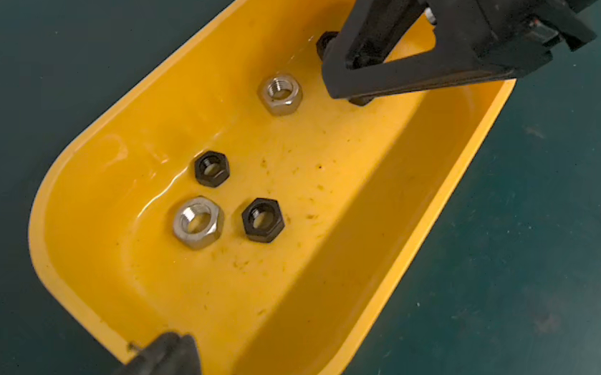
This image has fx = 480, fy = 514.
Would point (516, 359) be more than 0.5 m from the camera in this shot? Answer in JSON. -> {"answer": false}
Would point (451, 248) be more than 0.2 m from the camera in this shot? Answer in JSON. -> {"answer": true}
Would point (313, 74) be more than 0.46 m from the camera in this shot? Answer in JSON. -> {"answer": false}
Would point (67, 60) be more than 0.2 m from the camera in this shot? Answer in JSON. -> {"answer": true}
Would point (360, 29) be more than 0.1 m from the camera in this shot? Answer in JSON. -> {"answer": true}
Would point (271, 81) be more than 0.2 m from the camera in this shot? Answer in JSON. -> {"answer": true}
